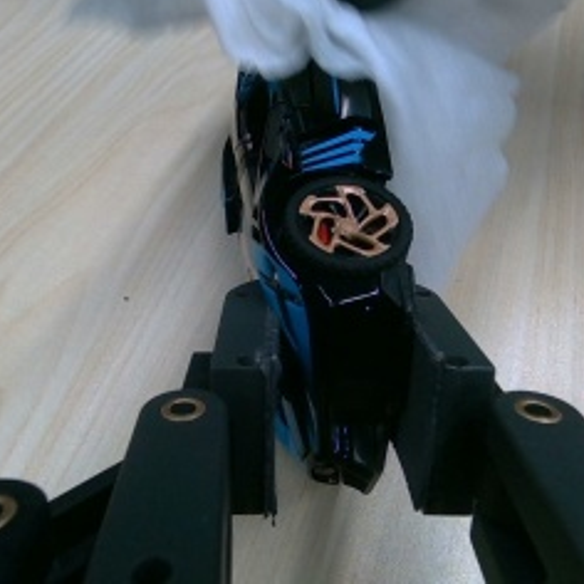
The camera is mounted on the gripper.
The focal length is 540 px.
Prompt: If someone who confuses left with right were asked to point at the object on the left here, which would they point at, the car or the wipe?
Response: The wipe

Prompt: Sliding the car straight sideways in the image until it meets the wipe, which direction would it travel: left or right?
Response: Right

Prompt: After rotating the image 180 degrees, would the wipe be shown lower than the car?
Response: Yes

